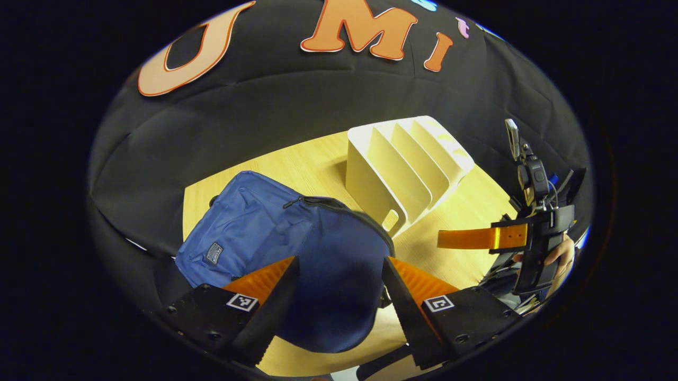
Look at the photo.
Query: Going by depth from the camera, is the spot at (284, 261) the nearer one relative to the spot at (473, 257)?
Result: yes
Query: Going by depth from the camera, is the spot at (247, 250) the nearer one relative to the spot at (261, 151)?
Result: yes
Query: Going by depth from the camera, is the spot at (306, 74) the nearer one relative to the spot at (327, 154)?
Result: yes
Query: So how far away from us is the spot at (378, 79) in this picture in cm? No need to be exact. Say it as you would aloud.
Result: forty-seven centimetres
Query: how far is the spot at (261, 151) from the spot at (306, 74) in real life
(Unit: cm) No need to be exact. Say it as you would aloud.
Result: thirty-four centimetres
